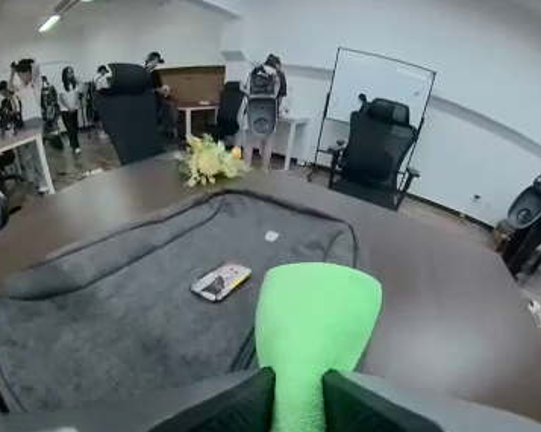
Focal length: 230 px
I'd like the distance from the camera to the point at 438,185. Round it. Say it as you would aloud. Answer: Two hundred sixty-nine centimetres.
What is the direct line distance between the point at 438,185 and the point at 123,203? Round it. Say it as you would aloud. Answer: Three hundred forty-six centimetres.
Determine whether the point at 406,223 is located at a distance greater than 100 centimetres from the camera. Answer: Nope.
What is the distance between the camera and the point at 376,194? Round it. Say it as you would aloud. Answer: One hundred sixty-three centimetres.
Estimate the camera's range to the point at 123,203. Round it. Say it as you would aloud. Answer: Forty-nine centimetres.
